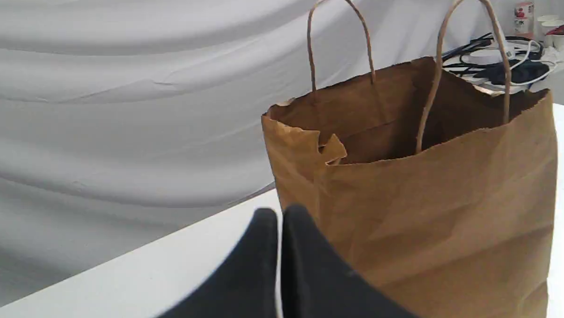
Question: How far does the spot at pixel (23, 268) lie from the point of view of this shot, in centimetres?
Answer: 120.1cm

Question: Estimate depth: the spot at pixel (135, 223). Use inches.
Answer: 52.0in

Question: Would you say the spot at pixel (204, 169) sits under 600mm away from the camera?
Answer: nope

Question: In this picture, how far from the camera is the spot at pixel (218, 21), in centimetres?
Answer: 115.4cm

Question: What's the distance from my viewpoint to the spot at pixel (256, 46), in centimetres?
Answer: 123.5cm

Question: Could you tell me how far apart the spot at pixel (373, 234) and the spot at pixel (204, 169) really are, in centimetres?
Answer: 106.8cm

